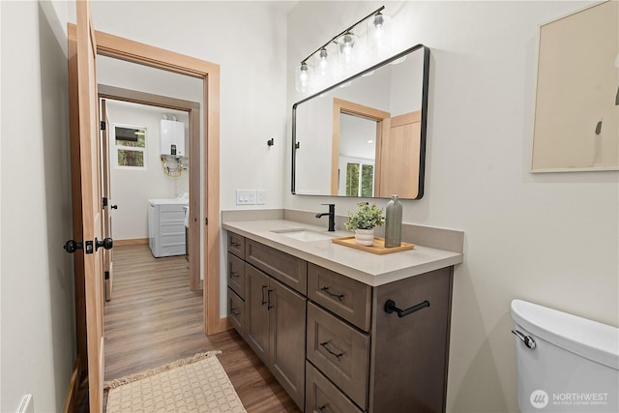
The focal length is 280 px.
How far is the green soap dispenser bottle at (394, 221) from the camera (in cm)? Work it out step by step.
Opposite edges: (395, 194), (392, 247)
Real size ≈ 25.3 cm
Apparent size = √((395 − 392)² + (247 − 194)²) = 53 px
Distance = focal length × real size ÷ apparent size = 280 × 25.3 ÷ 53 = 133.7 cm
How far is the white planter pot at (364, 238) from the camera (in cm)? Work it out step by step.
Opposite edges: (354, 236), (374, 236)
Real size ≈ 10.0 cm
Apparent size = 374 − 354 = 20 px
Distance = focal length × real size ÷ apparent size = 280 × 10.0 ÷ 20 = 140.0 cm
